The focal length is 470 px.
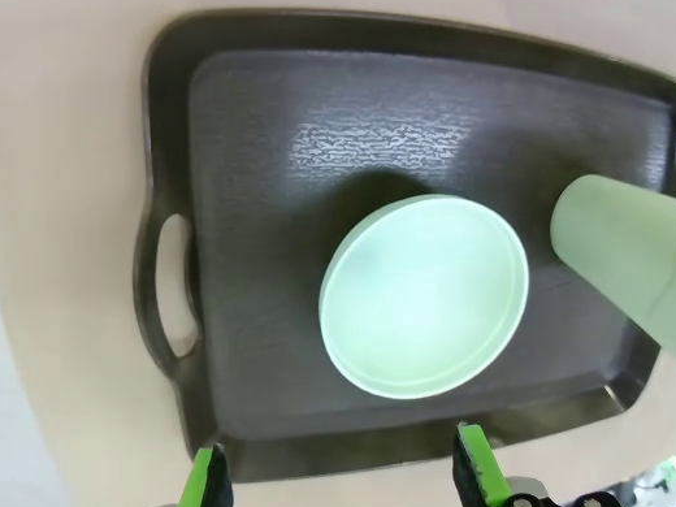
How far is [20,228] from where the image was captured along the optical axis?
0.214 metres

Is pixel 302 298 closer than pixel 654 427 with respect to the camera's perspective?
Yes

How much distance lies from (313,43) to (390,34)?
0.043 metres

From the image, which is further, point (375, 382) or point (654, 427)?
point (654, 427)

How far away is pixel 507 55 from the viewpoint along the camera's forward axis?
26.1cm

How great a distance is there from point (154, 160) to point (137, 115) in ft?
0.084

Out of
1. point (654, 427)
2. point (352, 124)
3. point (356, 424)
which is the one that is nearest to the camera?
point (352, 124)

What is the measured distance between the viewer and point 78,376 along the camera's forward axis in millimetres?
255

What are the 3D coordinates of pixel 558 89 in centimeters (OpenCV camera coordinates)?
(15.0, -11.2, 28.4)

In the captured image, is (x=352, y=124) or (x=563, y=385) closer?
(x=352, y=124)

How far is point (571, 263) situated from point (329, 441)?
0.216 metres

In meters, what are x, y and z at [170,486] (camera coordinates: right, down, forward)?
(-0.124, 0.175, 0.309)

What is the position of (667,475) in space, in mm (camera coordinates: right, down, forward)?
(703, 444, 738)

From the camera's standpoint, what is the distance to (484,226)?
27.3cm

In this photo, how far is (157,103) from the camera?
8.58 inches

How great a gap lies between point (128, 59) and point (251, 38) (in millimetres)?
63

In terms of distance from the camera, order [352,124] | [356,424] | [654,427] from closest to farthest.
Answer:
[352,124] → [356,424] → [654,427]

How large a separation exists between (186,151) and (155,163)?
1.7 cm

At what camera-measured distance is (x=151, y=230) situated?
240 millimetres

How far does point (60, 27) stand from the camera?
0.188 meters

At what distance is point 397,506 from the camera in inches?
15.92

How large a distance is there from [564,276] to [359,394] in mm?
188

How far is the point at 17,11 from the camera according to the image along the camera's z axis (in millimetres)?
178
